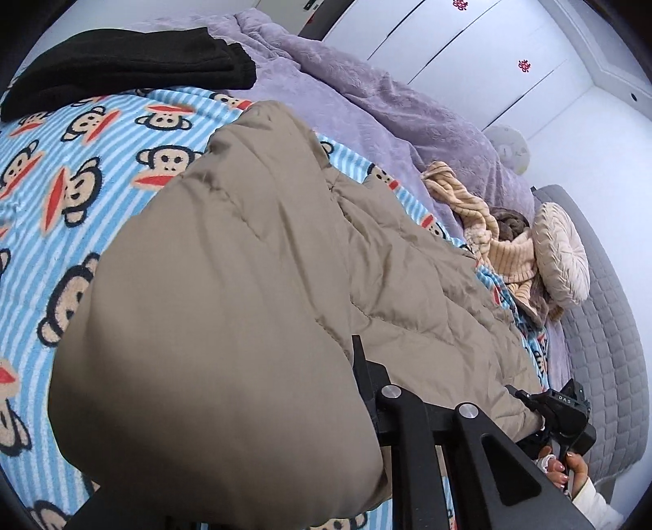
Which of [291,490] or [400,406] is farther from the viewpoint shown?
[400,406]

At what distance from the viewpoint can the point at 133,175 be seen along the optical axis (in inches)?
6.56

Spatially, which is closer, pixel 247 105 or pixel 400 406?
pixel 400 406

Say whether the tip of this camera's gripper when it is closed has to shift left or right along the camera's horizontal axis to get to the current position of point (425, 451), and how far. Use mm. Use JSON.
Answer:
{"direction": "right", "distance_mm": 24}

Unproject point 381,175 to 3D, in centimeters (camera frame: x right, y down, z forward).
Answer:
(9.5, -18.5, 41.6)

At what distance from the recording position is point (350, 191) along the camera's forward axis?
0.755ft

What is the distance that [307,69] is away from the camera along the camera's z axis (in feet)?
1.865

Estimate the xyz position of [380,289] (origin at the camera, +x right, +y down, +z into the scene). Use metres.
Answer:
(0.036, 0.007, 0.171)

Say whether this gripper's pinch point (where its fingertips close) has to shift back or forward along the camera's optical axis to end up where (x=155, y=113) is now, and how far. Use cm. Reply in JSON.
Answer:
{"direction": "forward", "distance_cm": 8.2}

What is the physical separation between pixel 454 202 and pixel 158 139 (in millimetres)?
665

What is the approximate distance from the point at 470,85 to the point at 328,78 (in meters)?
1.634

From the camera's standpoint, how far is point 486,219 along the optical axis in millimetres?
588

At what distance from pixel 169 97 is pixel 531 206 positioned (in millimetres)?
1212

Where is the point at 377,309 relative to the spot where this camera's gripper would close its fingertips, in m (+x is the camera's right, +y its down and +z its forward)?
(0.034, -0.014, 0.037)

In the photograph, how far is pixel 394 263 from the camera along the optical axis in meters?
0.183

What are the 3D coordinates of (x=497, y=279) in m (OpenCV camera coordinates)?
(0.430, 0.003, 0.533)

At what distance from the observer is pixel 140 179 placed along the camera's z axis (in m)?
0.170

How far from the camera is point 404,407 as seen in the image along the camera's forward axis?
0.065 m

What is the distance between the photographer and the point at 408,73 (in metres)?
1.383

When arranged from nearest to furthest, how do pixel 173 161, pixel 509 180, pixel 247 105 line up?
pixel 173 161 → pixel 247 105 → pixel 509 180

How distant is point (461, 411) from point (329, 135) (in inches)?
18.91

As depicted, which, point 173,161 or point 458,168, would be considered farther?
point 458,168

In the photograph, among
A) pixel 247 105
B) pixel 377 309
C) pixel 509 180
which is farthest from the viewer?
pixel 509 180

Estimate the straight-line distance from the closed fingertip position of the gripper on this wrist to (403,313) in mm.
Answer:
68

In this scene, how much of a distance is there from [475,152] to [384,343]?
77.9 cm

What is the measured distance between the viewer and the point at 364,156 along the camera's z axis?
1.491 ft

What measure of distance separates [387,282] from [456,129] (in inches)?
29.33
